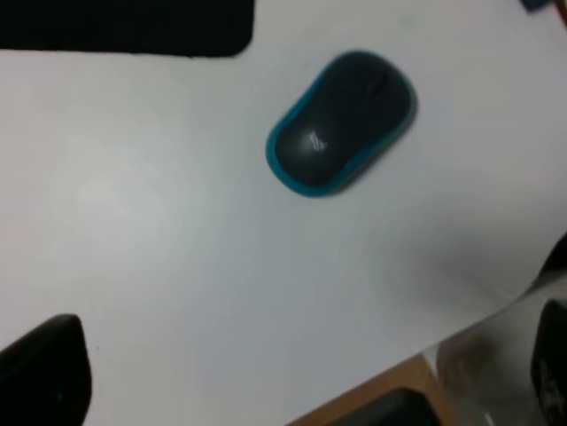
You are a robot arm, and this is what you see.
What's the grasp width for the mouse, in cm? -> 5.6 cm.
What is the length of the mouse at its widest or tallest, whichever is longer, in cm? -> 9.6 cm.
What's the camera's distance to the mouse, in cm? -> 30.7 cm.
